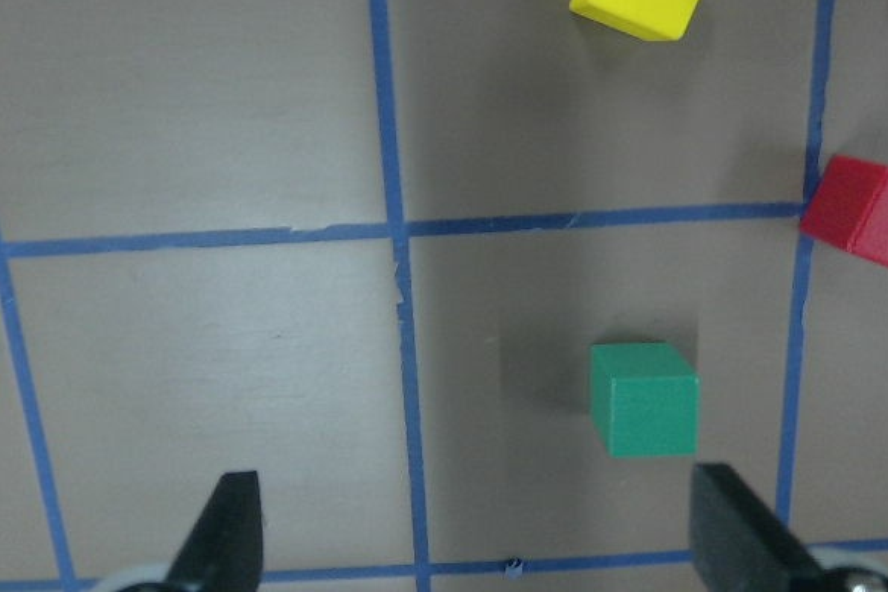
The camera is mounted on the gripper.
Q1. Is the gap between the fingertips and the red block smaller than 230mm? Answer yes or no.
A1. No

